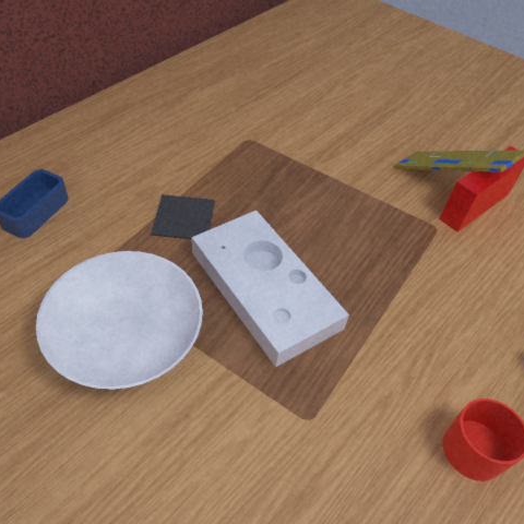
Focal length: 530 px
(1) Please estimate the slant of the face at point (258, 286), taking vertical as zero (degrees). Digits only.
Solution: 90
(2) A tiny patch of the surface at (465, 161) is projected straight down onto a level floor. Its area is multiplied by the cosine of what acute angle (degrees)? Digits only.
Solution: 33
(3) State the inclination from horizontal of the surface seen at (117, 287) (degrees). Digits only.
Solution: 30
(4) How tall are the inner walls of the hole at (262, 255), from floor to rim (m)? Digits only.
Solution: 0.019
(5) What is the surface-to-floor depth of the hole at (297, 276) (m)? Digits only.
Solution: 0.010
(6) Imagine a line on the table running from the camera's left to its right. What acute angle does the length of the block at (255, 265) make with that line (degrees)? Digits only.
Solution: 56
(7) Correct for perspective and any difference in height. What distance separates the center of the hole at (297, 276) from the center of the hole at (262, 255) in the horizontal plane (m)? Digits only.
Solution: 0.050
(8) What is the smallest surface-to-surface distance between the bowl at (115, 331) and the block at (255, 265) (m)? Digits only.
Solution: 0.035
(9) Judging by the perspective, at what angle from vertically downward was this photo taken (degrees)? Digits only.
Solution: 40
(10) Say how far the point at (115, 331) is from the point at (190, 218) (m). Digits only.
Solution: 0.195
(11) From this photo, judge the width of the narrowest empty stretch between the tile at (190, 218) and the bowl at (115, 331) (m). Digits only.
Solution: 0.071
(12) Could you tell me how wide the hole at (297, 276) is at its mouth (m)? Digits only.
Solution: 0.022
